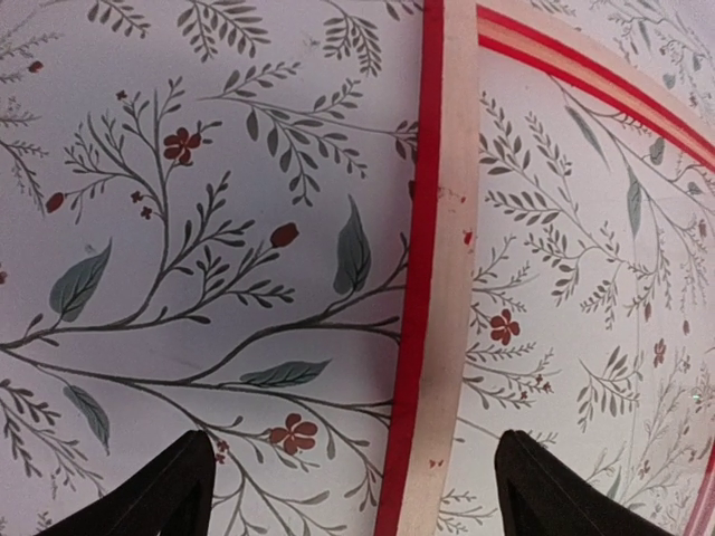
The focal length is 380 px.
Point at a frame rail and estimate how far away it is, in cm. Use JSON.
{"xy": [437, 279], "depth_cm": 11.5}
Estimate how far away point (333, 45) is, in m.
0.131
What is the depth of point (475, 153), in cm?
12.1
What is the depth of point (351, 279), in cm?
12.9
